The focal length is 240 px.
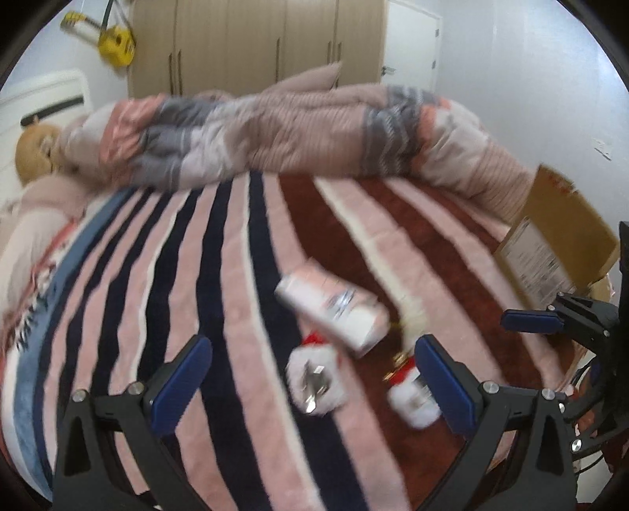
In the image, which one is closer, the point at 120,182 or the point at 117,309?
the point at 117,309

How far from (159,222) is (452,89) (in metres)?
3.115

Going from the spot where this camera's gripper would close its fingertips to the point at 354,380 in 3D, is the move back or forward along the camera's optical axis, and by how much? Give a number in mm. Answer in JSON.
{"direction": "forward", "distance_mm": 64}

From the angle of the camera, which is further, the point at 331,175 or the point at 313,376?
the point at 331,175

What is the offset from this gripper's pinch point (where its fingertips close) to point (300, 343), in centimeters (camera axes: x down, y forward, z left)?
(3.8, 8.9, 1.2)

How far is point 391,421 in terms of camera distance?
16.7 cm

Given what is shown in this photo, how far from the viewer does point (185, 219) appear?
378 mm

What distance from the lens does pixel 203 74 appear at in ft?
4.231

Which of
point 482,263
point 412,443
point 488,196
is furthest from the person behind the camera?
point 488,196

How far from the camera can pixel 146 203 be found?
16.99 inches

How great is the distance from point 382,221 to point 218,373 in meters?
0.313

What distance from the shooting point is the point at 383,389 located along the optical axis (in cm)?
18.9

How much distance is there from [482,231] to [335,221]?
0.283 m

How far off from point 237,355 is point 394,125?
506 mm

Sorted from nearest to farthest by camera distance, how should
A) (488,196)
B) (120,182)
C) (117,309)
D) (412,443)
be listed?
(412,443) → (117,309) → (488,196) → (120,182)

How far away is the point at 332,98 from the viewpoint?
541 mm

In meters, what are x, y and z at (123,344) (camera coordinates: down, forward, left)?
(0.088, 0.199, 0.216)

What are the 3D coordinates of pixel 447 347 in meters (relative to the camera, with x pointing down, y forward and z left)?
(0.086, 0.217, -0.142)

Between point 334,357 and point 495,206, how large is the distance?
1.597 feet

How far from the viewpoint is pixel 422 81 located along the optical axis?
81.19 inches

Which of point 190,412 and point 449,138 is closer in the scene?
point 190,412

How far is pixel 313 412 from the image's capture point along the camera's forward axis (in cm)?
16.4

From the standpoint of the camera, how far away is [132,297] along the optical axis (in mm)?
244

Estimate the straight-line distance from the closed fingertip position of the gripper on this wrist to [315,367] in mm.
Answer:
63

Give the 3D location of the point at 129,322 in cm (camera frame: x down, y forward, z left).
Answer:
(6.7, 22.0, 22.0)

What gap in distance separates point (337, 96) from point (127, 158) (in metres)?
0.585

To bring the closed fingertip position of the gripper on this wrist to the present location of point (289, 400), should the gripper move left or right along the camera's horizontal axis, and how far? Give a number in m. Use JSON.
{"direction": "left", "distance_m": 0.020}
